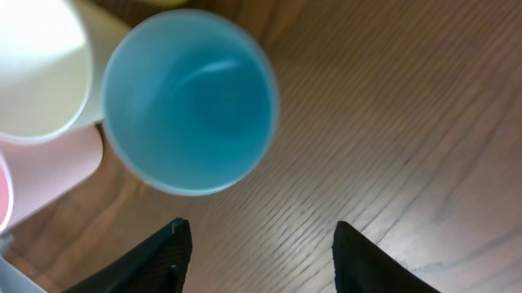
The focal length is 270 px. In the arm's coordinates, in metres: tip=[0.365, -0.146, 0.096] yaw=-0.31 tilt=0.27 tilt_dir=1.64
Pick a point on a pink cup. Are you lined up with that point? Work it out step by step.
Pink cup: pixel (46, 167)
Spot straight below the gripper: (273, 167)
Error right in the picture ≈ -0.130 m
Error up in the picture ≈ 0.011 m
Picture right, in the arm's axes = (cos(yaw), sin(yaw)) = (cos(-0.31), sin(-0.31)) = (0.952, -0.305)
Picture up, in the arm's axes = (-sin(yaw), cos(yaw)) = (0.305, 0.952)
Move = error right * picture right + error up * picture up = -0.130 * (0.952, -0.305) + 0.011 * (0.305, 0.952) = (-0.120, 0.050) m
New position = tip + move = (0.365, -0.146) + (-0.120, 0.050) = (0.245, -0.096) m
Distance to move = sqrt((-0.120)^2 + 0.050^2) = 0.130 m
Lined up (within 0.02 m)? 0.130 >= 0.02, so no
